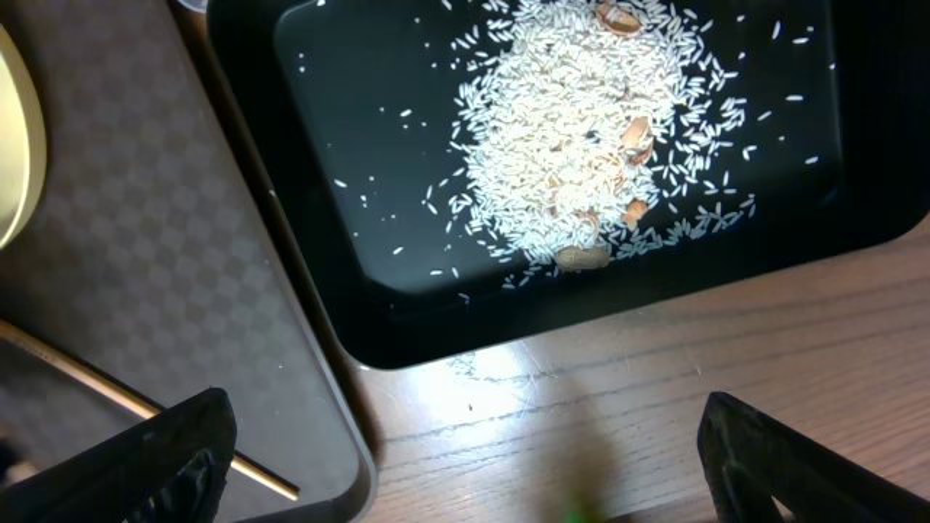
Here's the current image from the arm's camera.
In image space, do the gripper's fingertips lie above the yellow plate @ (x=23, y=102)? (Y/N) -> N
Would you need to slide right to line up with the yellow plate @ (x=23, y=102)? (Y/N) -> N
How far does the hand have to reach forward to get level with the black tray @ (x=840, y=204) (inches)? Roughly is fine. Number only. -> 6
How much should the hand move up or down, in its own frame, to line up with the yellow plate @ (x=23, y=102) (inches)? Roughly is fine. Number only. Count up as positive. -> 2
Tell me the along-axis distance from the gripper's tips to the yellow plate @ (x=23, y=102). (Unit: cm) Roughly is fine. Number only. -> 17
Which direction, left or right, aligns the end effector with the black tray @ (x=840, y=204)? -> right
